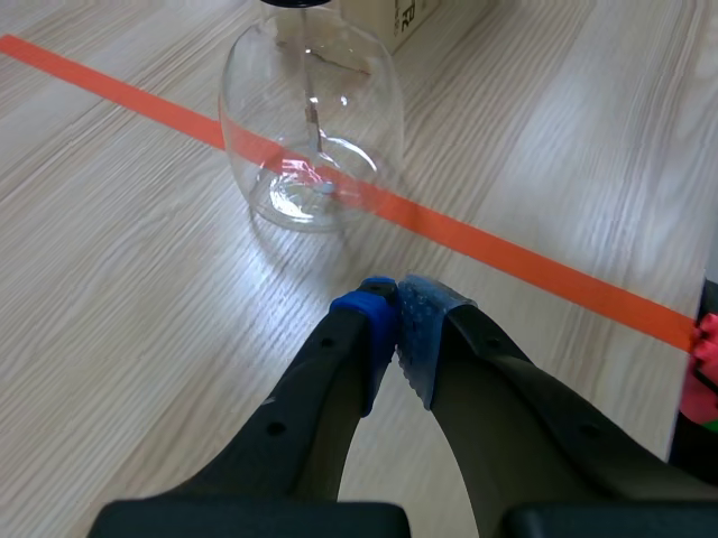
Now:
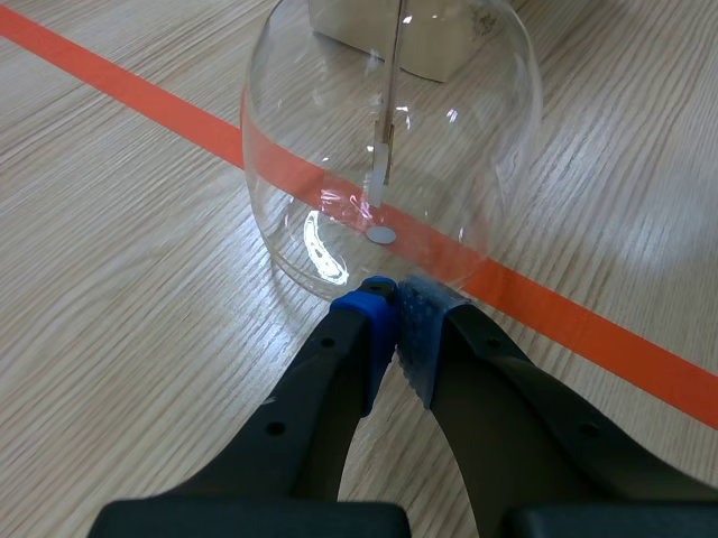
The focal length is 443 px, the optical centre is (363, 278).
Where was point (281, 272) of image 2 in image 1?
[257, 216]
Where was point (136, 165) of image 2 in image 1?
[150, 154]
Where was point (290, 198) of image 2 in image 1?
[260, 168]
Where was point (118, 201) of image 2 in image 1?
[140, 179]
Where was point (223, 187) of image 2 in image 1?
[213, 164]
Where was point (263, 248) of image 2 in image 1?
[244, 201]
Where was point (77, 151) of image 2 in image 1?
[107, 148]
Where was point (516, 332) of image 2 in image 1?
[416, 241]
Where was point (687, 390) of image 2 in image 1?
[527, 267]
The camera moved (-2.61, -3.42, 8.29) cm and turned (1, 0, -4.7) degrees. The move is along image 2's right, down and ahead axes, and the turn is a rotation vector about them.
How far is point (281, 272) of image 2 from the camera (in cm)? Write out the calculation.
Same point in image 1: (257, 216)
Lens distortion: small
Corrected for the turn = (257, 216) rotated by (-1, 0, 4.7) degrees = (262, 215)
Shift in y = 215 - 272 = -57 px
Pixels from centre = 215 - 278 = -63 px
Depth = (focal length * move down - pixels from centre * move ahead) / shift = (443 * (-3.42) - (-63) * 8.29) / (-57) = (-1515.06 - (-522.27)) / (-57) = -992.79 / (-57) = 17.4 cm
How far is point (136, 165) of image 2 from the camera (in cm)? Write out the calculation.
Same point in image 1: (150, 154)
Lens distortion: small
Corrected for the turn = (150, 154) rotated by (-1, 0, 4.7) degrees = (162, 145)
Shift in x = 162 - 136 = 26 px
Pixels from centre = 162 - 363 = -201 px
Depth = (focal length * move right - pixels from centre * move ahead) / shift = (443 * (-2.61) - (-201) * 8.29) / 26 = (-1156.23 - (-1666.29)) / 26 = 510.06 / 26 = 19.6 cm
